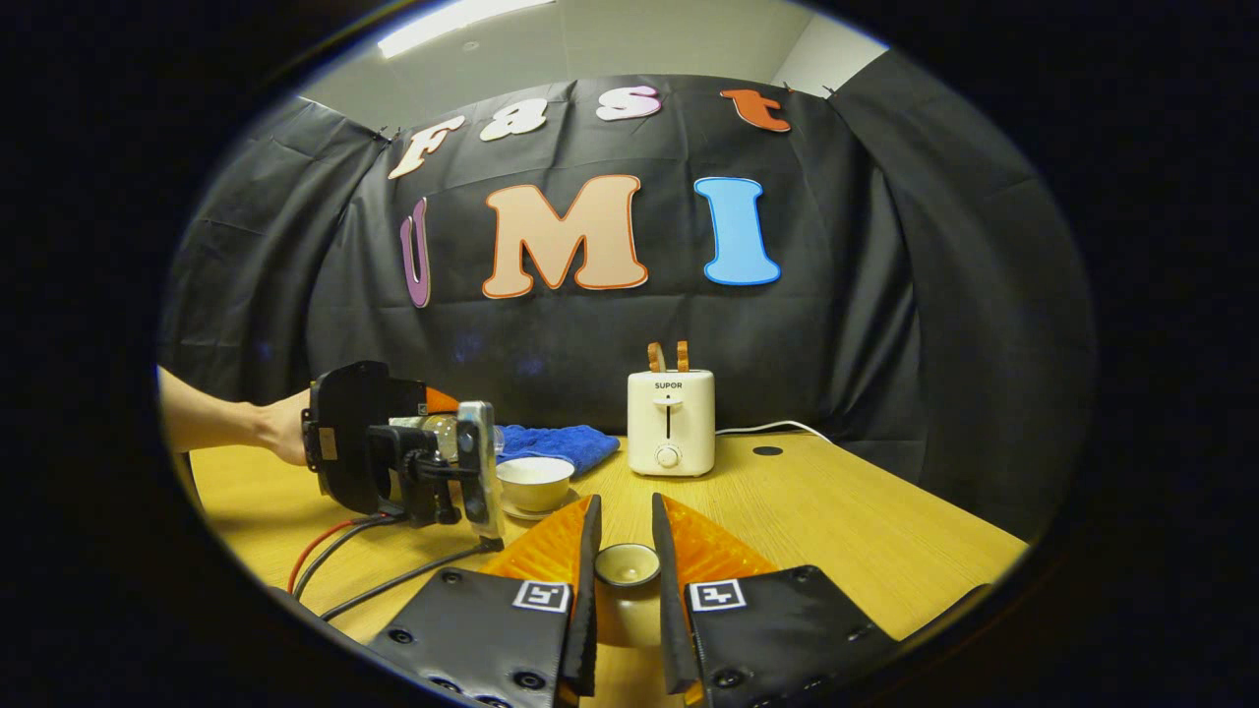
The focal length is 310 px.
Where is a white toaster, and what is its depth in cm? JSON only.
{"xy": [671, 406], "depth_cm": 42.0}
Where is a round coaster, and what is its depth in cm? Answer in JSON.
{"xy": [513, 509], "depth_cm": 29.2}
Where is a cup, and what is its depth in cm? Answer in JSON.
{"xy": [627, 561], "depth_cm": 10.2}
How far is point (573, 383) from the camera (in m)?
0.687
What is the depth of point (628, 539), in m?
0.260
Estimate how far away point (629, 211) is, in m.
0.625
